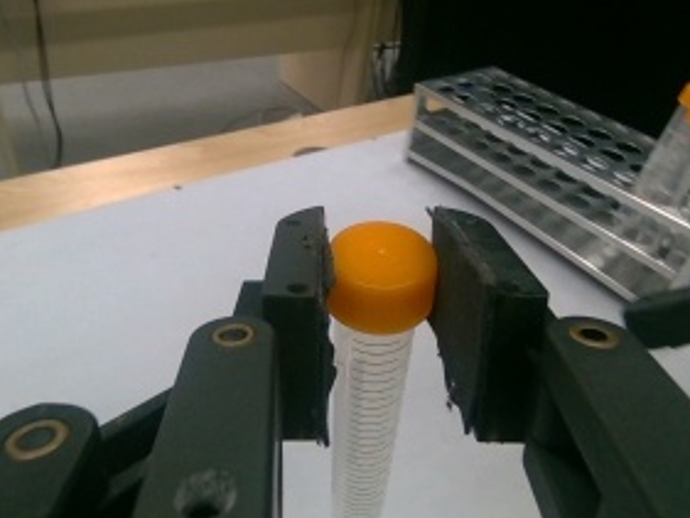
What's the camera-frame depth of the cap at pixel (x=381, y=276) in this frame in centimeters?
About 9.2 cm.
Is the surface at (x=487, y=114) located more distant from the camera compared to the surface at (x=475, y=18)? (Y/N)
N
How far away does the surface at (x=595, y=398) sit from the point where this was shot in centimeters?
Roughly 6.2 cm.
